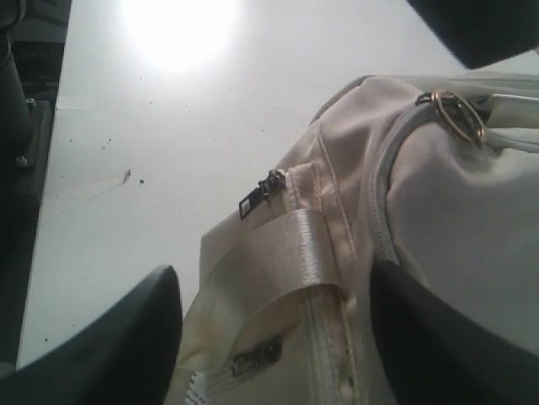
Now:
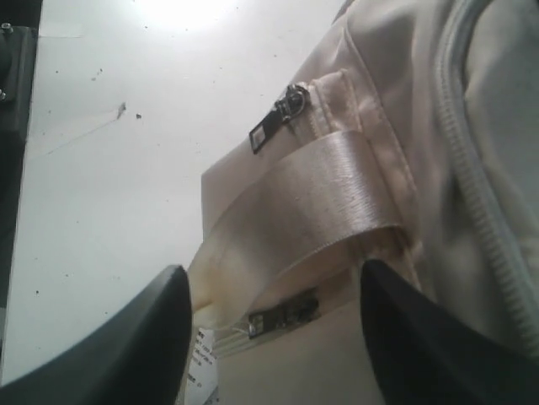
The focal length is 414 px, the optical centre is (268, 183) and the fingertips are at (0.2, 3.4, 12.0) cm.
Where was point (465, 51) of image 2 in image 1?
[390, 166]
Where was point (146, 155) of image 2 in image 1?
[148, 216]
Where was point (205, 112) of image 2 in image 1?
[200, 179]
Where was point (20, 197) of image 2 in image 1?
[34, 254]
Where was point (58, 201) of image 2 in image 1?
[68, 256]
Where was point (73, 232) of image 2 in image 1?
[81, 285]
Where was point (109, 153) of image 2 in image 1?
[114, 214]
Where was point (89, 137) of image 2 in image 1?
[98, 199]
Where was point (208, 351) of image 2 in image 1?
[198, 396]
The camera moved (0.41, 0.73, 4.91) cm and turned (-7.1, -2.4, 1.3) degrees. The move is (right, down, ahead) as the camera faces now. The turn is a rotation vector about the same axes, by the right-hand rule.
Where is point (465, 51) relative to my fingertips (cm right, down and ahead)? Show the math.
Same point in image 1: (390, 166)
Lens distortion: small
Corrected for the turn = (390, 166) rotated by (7.1, 2.4, -1.3) degrees = (410, 110)
Parallax in y = 110 - 51 = 59 px
Pixels from centre = 110 - 183 = -73 px
Depth = (focal length * move down - pixels from centre * move ahead) / parallax = (414 * 0.73 - (-73) * 4.91) / 59 = (302.22 - (-358.43)) / 59 = 660.65 / 59 = 11.2 cm
Right of the camera = (x - centre x) * depth / focal length = (465 - 268) * 11.2 / 414 = 5.3 cm
Down from the camera = (y - centre y) * depth / focal length = (51 - 183) * 11.2 / 414 = -3.6 cm
From the fingertips = (right, down, depth) - fingertips = (5.3, -3.6, 11.2) - (0.2, 3.4, 12.0) = (5.1, -7.0, -0.8) cm
Between the fingers? no
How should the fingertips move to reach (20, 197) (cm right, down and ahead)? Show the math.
Same point in image 1: (34, 254)
Lens distortion: small
Corrected for the turn = (34, 254) rotated by (7.1, 2.4, -1.3) degrees = (60, 206)
Parallax in x = 60 - 20 = 40 px
Pixels from centre = 60 - 268 = -208 px
Depth = (focal length * move right - pixels from centre * move ahead) / parallax = (414 * 0.41 - (-208) * 4.91) / 40 = (169.74 - (-1021.28)) / 40 = 1191.02 / 40 = 29.8 cm
Right of the camera: about -17.6 cm
Down from the camera: about 1.0 cm
From the fingertips = (right, down, depth) - fingertips = (-17.6, 1.0, 29.8) - (0.2, 3.4, 12.0) = (-17.8, -2.4, 17.8) cm
Between the fingers? no
